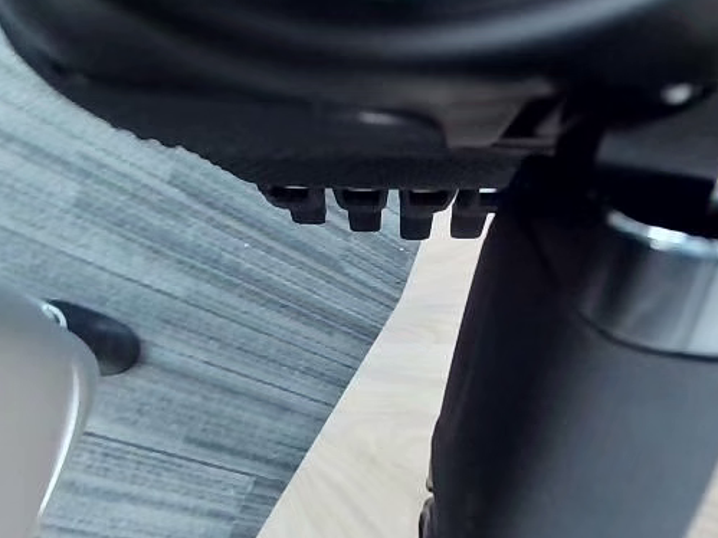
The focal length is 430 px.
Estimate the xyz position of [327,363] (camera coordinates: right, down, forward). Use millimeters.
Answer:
(-46, 138, 629)

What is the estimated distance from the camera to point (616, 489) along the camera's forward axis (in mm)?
47

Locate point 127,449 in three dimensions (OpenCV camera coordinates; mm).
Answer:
(-272, 213, 527)

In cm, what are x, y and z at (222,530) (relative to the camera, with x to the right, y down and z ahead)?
(-17.4, 33.4, 55.6)

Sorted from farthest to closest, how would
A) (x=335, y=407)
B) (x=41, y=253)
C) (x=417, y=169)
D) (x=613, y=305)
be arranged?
(x=335, y=407) > (x=41, y=253) > (x=417, y=169) > (x=613, y=305)

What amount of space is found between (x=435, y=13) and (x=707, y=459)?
0.058 m

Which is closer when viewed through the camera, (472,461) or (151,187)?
(472,461)

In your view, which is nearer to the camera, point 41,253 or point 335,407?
point 41,253

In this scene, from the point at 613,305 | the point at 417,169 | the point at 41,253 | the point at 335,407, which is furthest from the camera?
the point at 335,407

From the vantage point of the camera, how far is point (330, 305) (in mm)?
639

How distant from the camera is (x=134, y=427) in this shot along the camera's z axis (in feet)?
1.746

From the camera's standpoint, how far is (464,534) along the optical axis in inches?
2.46

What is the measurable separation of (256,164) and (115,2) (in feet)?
0.116

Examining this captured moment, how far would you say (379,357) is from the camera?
627mm

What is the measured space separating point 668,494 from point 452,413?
0.030 m

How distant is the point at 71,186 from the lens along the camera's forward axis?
52.7 cm

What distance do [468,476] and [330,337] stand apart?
0.582 meters

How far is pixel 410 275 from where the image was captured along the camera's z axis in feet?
2.224

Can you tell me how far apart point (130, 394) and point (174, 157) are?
0.296 meters

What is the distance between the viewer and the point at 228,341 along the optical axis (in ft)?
1.905

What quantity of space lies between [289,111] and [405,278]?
2.086 ft

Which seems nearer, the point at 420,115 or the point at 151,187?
the point at 420,115

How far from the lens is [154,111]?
57 millimetres
